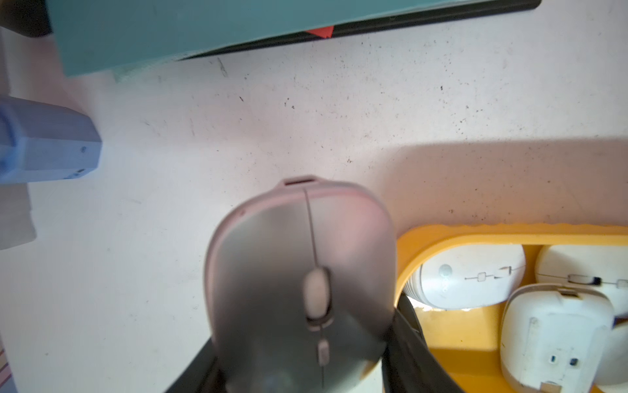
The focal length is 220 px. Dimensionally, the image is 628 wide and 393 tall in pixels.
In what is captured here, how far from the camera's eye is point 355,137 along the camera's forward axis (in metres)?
0.188

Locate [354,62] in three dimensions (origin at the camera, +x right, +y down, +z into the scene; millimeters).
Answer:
(32, -100, 179)

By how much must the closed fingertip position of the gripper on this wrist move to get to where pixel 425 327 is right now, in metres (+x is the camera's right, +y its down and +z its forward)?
(0.102, 0.066, 0.108)

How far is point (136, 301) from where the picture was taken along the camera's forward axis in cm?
23.1

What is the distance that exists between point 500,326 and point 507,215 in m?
0.094

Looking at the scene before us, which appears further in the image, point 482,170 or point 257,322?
point 482,170

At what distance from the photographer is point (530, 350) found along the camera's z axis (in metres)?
0.165

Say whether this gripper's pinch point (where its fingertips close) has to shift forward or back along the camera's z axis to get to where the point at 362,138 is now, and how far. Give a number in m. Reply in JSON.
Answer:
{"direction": "forward", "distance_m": 0.092}

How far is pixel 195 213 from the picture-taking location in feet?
0.691

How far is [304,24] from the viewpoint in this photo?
0.477 ft

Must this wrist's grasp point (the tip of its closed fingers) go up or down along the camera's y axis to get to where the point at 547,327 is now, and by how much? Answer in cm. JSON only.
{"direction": "down", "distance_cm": 4.0}

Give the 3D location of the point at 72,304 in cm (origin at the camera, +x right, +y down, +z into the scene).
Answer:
(-26.6, 11.4, 23.9)

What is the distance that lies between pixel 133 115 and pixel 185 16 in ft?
0.338

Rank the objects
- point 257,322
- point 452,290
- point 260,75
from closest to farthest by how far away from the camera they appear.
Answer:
point 257,322
point 452,290
point 260,75

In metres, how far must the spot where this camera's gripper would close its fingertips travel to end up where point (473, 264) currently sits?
0.136

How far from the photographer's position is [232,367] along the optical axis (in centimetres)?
6.4

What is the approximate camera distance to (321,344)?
68 millimetres

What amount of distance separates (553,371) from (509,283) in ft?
0.231

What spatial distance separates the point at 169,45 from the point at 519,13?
26.0 cm

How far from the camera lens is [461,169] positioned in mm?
183

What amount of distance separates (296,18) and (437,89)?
0.119 metres

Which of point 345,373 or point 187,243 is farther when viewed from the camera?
point 187,243

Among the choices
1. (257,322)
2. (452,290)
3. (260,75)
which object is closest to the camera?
(257,322)

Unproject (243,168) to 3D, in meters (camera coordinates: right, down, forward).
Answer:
(-0.065, -0.021, 0.200)

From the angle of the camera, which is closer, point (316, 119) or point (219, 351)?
point (219, 351)

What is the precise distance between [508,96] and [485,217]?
92 mm

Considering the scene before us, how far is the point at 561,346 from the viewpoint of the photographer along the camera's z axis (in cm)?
15.7
